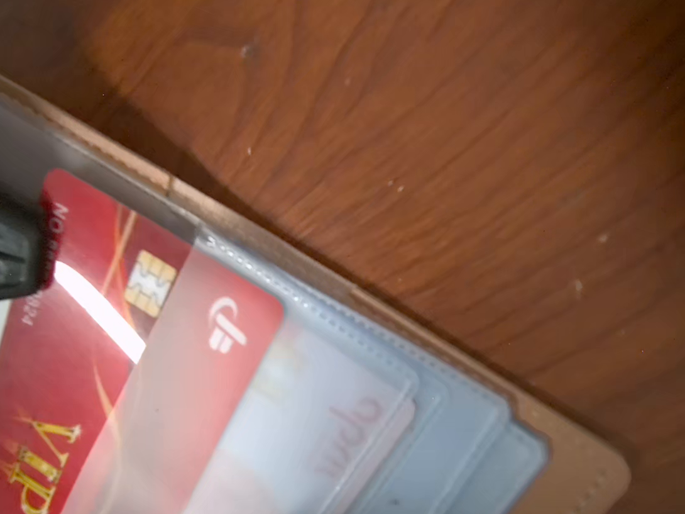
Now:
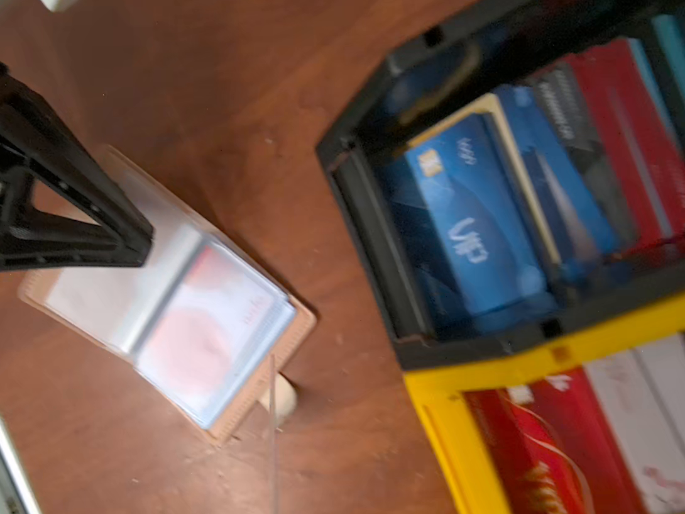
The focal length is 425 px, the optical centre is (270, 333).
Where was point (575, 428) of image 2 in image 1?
out of view
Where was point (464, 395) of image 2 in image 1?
out of view
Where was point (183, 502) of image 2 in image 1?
out of view
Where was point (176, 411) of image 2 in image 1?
out of view
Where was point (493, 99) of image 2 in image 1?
out of view
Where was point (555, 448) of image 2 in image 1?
out of view
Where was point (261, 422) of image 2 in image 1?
out of view
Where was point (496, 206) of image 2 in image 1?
out of view
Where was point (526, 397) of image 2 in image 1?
out of view
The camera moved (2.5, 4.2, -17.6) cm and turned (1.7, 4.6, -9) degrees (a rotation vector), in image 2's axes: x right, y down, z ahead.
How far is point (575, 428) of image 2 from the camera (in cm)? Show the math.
Same point in image 1: out of view, so can't triangulate
Depth by eye ≈ 21.2 cm
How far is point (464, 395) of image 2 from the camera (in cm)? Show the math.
Same point in image 1: out of view, so can't triangulate
Depth by eye ≈ 20.1 cm
